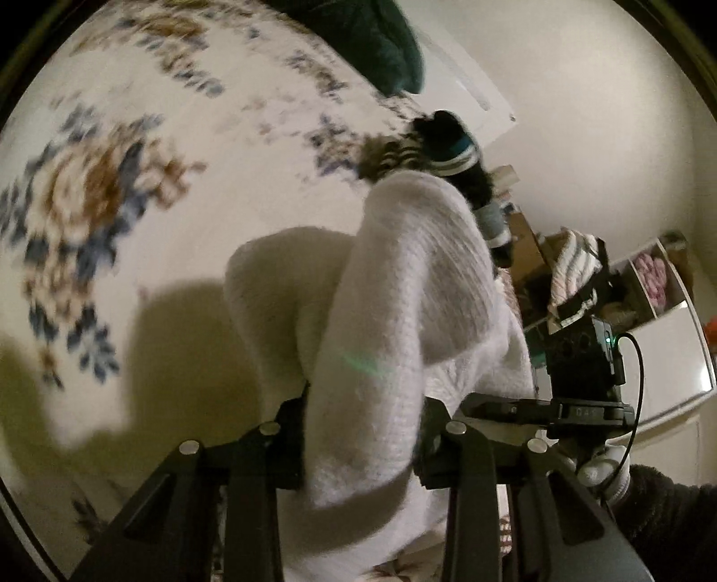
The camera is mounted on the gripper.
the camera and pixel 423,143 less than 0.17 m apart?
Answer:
no
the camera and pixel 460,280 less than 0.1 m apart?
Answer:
yes
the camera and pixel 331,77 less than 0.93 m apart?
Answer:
yes
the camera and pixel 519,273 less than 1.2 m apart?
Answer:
no
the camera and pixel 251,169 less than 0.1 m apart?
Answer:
no
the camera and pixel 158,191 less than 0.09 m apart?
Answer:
no
